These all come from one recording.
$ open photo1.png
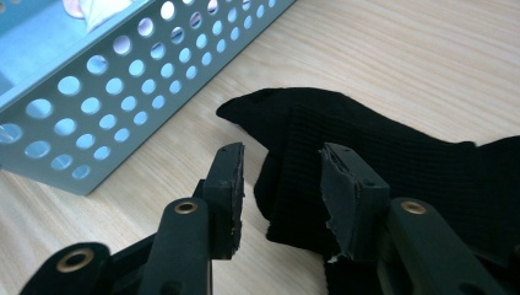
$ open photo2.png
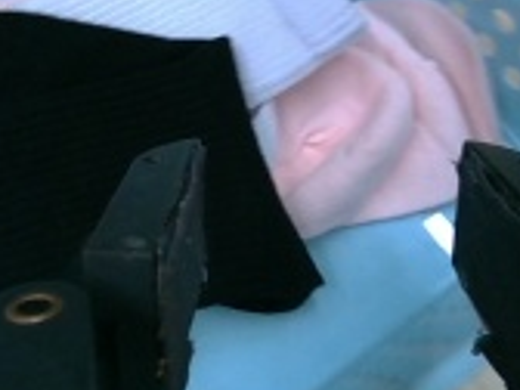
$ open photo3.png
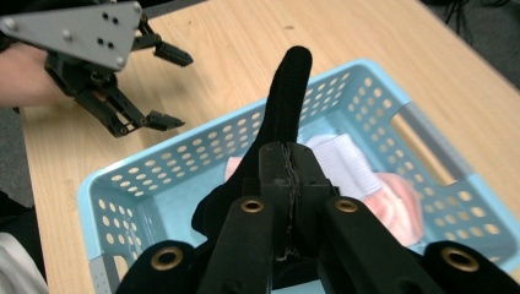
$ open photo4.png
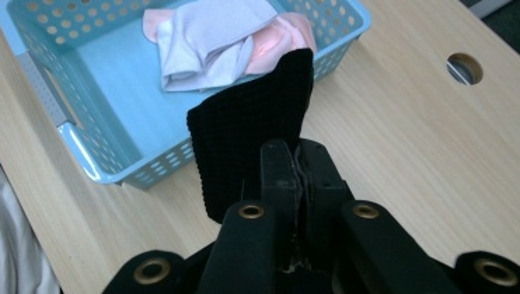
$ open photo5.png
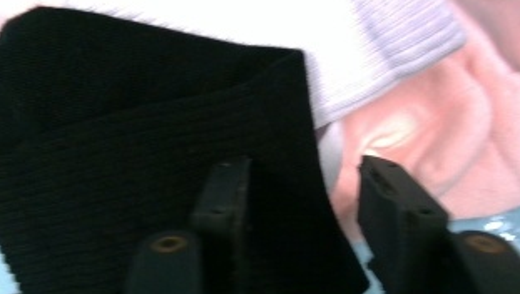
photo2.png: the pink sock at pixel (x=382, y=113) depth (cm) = 21.9
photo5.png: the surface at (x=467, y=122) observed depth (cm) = 11.2
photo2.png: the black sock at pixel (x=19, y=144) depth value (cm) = 19.5
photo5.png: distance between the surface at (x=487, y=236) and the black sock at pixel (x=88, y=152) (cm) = 10.2
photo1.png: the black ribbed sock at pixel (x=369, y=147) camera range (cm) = 15.5
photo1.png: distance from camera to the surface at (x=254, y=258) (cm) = 14.5
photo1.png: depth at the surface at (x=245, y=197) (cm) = 16.1
